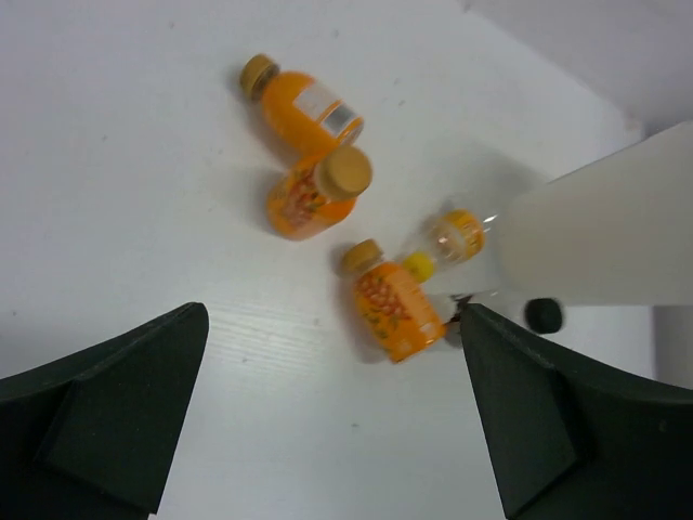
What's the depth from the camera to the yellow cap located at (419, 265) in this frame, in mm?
445
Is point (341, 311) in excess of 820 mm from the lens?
no
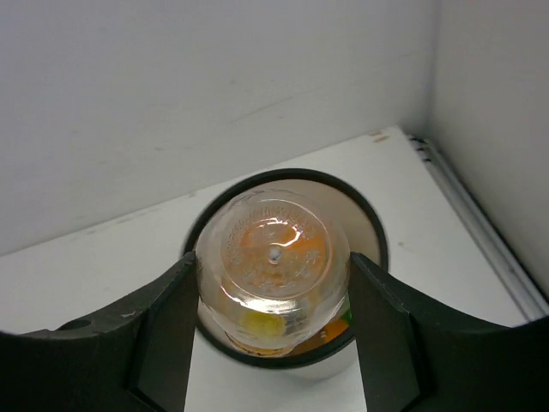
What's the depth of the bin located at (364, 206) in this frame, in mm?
315
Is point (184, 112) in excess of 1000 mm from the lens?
no
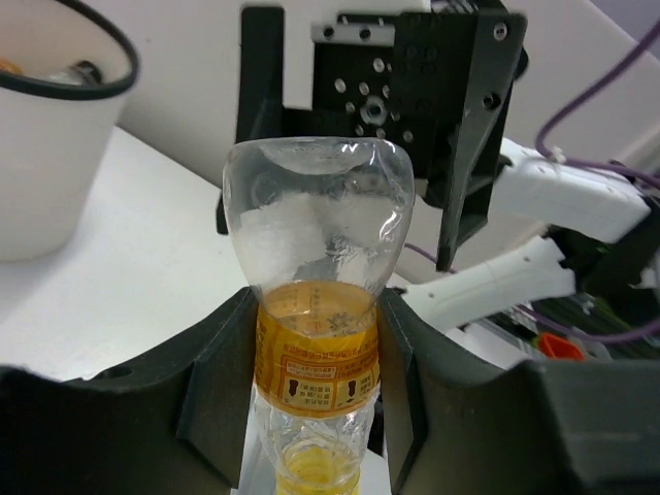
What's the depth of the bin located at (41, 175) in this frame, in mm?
377
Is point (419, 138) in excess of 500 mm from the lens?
no
